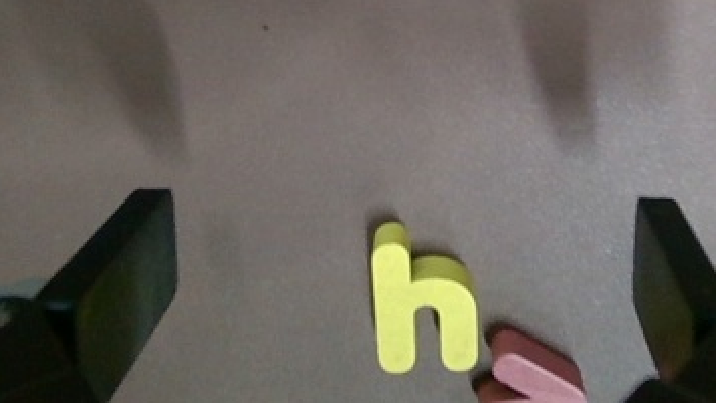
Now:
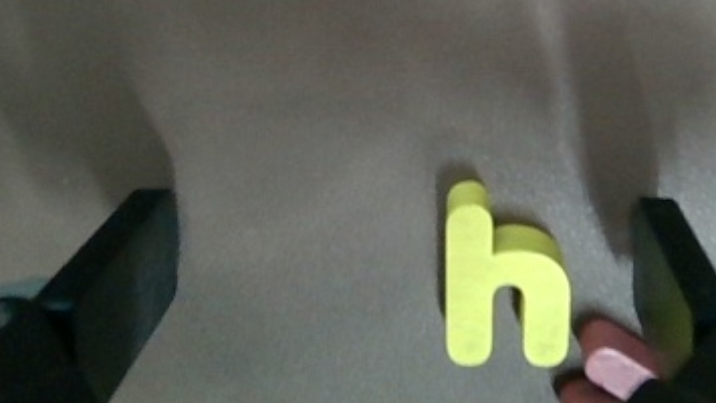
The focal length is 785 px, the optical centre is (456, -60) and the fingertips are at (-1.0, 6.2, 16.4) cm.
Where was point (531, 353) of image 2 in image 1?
[447, 360]
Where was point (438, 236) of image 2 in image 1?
[367, 269]
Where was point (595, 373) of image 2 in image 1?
[502, 375]
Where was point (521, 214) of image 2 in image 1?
[434, 246]
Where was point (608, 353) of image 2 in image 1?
[512, 358]
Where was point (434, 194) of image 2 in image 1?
[364, 233]
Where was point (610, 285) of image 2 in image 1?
[513, 300]
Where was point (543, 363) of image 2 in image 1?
[458, 368]
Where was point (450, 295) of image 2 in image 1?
[379, 316]
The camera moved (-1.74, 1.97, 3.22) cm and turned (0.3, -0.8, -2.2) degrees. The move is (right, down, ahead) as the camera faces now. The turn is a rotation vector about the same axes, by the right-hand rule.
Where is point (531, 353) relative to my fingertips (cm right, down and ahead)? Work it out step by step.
In image 1: (447, 360)
Lens distortion: small
Corrected for the turn = (447, 360) rotated by (-0.3, 0.8, 2.2) degrees = (442, 365)
Shift in x = 442 - 531 = -89 px
Pixels from centre = 442 - 456 = -14 px
Depth = (focal length * move right - pixels from centre * move ahead) / shift = (785 * (-1.74) - (-14) * 3.22) / (-89) = (-1365.9 - (-45.08)) / (-89) = -1320.82 / (-89) = 14.8 cm
Right of the camera = (x - centre x) * depth / focal length = (531 - 456) * 14.8 / 785 = 1.4 cm
Down from the camera = (y - centre y) * depth / focal length = (353 - (-60)) * 14.8 / 785 = 7.8 cm
From the fingertips = (right, down, depth) - fingertips = (1.4, 7.8, 14.8) - (-1.0, 6.2, 16.4) = (2.4, 1.6, -1.6) cm
Is that point where the fingertips would close? maybe
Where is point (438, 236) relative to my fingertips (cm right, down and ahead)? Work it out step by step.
In image 1: (367, 269)
Lens distortion: small
Corrected for the turn = (367, 269) rotated by (-0.3, 0.8, 2.2) degrees = (365, 270)
Shift in x = 365 - 438 = -73 px
Pixels from centre = 365 - 456 = -91 px
Depth = (focal length * move right - pixels from centre * move ahead) / shift = (785 * (-1.74) - (-91) * 3.22) / (-73) = (-1365.9 - (-293.02)) / (-73) = -1072.88 / (-73) = 14.7 cm
Right of the camera = (x - centre x) * depth / focal length = (438 - 456) * 14.7 / 785 = -0.3 cm
Down from the camera = (y - centre y) * depth / focal length = (236 - (-60)) * 14.7 / 785 = 5.5 cm
From the fingertips = (right, down, depth) - fingertips = (-0.3, 5.5, 14.7) - (-1.0, 6.2, 16.4) = (0.7, -0.7, -1.7) cm
Is that point where the fingertips would close? yes
